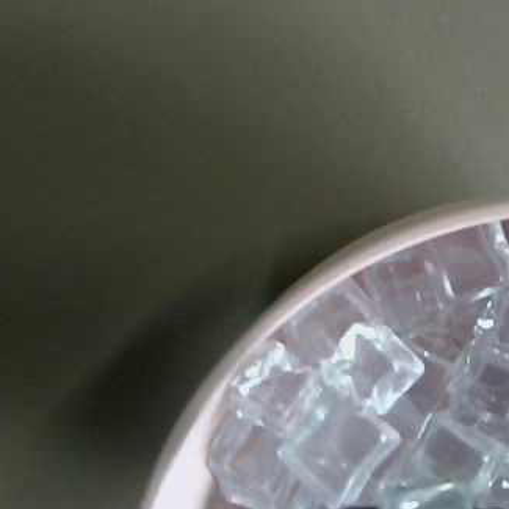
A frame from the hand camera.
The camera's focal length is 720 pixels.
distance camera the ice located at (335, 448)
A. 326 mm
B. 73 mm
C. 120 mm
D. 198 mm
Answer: D. 198 mm
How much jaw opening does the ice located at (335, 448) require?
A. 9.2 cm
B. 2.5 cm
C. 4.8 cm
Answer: B. 2.5 cm
